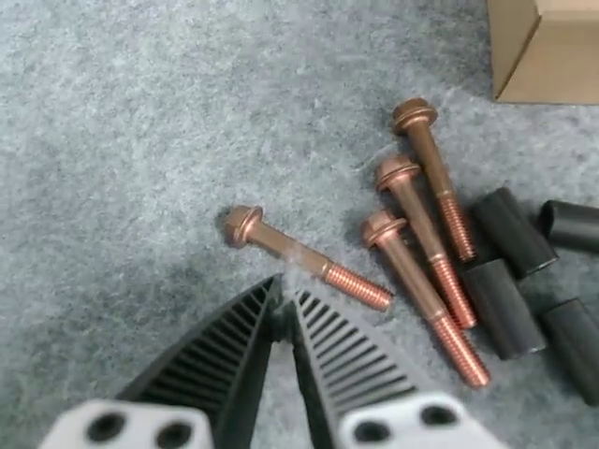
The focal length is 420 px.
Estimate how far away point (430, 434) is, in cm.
7.2
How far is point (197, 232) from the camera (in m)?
0.185
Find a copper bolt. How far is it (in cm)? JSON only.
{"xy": [381, 228], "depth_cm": 16.4}
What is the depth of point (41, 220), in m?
0.195
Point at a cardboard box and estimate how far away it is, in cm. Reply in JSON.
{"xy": [544, 39], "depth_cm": 15.6}
